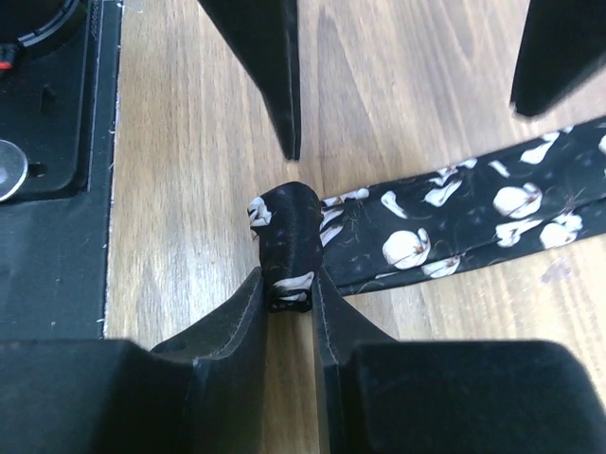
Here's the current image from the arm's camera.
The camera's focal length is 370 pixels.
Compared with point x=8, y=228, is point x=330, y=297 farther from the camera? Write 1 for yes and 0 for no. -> 0
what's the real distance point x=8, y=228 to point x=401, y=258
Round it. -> 7 inches
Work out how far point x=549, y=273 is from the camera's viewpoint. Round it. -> 6 inches
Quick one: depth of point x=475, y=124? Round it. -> 7 inches
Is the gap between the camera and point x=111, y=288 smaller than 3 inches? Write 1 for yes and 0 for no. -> 0
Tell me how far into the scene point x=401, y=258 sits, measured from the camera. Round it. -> 6 inches
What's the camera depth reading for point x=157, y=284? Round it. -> 6 inches
